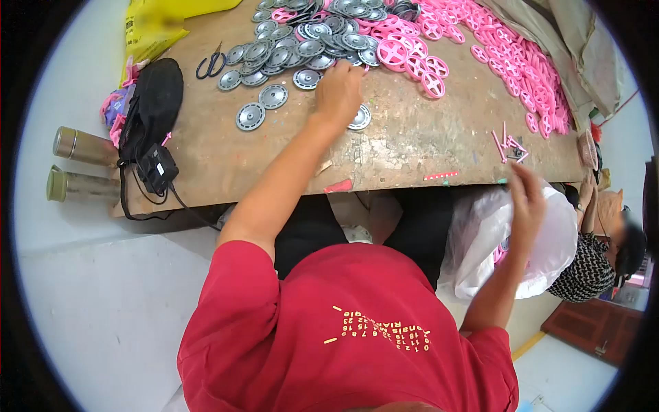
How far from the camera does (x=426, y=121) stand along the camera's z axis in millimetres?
377

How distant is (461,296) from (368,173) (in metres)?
0.305

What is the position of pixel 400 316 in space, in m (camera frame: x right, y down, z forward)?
(0.083, 0.144, 0.248)

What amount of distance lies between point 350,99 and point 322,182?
0.145 meters

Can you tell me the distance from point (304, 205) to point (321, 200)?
45 mm

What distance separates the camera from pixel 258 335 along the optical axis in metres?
0.153

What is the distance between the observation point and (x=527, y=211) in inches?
7.87

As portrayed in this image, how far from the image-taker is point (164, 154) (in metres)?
0.308

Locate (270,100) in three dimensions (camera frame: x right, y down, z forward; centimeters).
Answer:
(-13.0, -20.4, 34.8)

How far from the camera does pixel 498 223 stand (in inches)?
12.24

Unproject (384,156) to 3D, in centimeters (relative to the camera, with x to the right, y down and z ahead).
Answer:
(8.2, -9.3, 36.7)

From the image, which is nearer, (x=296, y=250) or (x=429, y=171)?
(x=429, y=171)

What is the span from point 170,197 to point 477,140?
67.3 centimetres

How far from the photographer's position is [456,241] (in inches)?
18.92

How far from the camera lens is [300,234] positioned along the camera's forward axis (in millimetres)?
501

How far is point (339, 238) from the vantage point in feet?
1.750

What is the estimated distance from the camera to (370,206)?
1.090 meters

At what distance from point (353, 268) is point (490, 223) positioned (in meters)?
0.266

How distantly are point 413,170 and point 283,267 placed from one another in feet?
1.149
